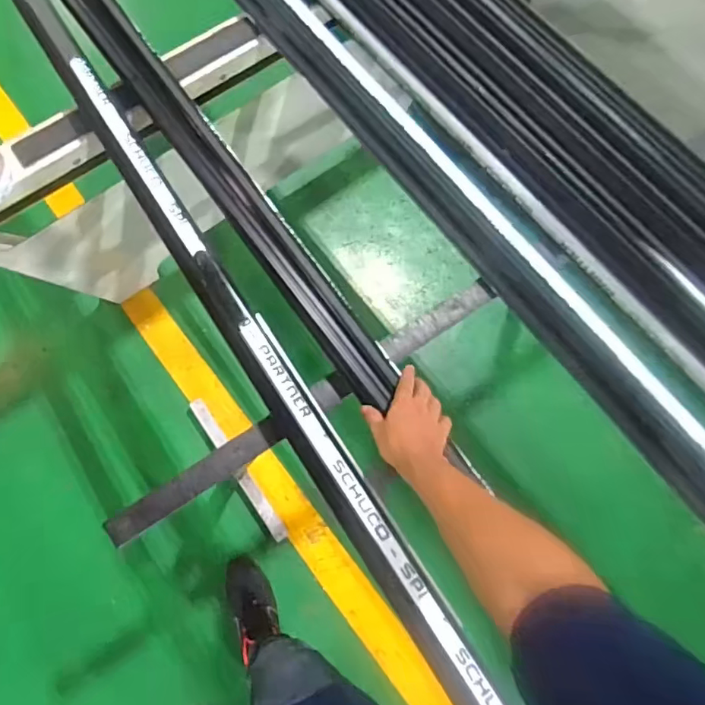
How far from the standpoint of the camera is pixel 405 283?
71.43 inches

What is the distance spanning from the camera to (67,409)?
1.492m

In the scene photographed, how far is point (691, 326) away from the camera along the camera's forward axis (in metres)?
0.973

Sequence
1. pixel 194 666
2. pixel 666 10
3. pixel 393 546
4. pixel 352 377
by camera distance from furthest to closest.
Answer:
pixel 666 10
pixel 194 666
pixel 352 377
pixel 393 546

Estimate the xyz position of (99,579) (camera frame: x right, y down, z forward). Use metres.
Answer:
(-0.708, 0.629, 1.390)

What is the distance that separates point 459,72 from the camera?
1.047 m

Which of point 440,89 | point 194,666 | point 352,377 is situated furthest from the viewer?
point 194,666

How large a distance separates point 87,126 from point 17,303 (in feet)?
2.778

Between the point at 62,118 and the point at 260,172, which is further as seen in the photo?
the point at 260,172

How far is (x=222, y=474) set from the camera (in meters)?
0.774

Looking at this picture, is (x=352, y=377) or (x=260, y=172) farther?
(x=260, y=172)

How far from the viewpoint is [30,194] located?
0.857 m

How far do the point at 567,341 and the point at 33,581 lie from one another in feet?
4.861

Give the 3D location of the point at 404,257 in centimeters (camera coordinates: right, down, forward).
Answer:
(15.2, -32.1, 181.7)

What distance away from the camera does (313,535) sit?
59.35 inches

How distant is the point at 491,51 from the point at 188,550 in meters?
1.388

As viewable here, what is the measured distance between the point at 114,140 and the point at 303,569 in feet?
3.909

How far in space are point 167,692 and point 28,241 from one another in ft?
3.850

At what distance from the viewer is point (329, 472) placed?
2.462 ft

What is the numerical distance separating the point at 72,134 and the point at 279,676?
3.168 feet

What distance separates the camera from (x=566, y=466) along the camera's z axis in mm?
1846

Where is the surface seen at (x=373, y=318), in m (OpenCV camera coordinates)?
(0.049, -0.114, 1.775)

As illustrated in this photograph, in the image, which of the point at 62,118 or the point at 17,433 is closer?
the point at 62,118
